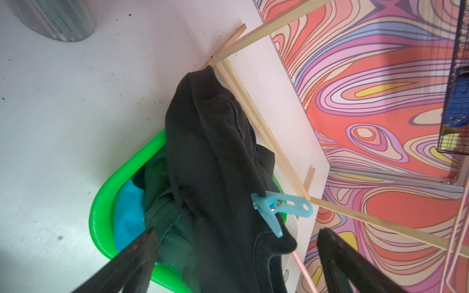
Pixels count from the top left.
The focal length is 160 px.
What is the projected distance from the fingertips to the green plastic basket at [102, 202] along the approach direction? Measure in cm. Reply in plain English.
Answer: Approx. 7.4 cm.
Where's the green plastic basket at [102, 202] relative to the claw, left or right? Reply in plain English.
Answer: Going by the photo, left.
